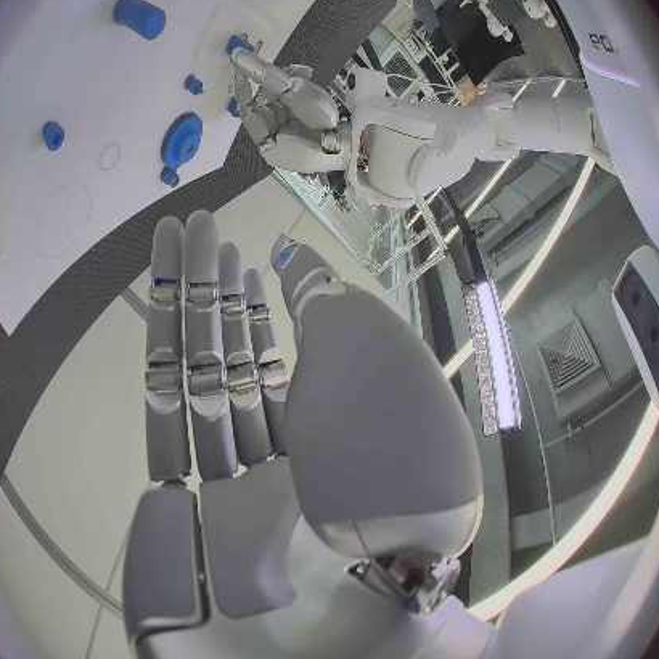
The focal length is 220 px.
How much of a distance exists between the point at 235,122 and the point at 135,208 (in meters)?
0.202

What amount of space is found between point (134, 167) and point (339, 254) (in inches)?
51.66

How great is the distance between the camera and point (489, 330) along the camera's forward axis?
21.84 inches

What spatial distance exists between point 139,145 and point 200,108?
9.1cm

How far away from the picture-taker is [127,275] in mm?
262

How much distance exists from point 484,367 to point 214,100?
2.501 feet

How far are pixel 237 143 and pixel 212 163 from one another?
2.61 inches

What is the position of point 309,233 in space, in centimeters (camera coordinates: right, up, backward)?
(-12.7, 50.5, -137.2)

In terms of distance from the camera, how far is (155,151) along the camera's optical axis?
0.165m

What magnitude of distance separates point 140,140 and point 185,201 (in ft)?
0.657

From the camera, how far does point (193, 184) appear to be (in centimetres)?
30.4

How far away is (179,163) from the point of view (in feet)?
0.660

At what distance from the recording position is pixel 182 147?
184 millimetres

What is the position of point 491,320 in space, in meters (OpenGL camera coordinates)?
(0.486, 0.020, -0.555)

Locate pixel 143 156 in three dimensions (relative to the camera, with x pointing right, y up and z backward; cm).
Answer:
(-20.1, 15.4, -15.3)

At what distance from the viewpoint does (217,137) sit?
0.266 m

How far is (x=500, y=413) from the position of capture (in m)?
0.466

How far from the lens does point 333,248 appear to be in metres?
1.398
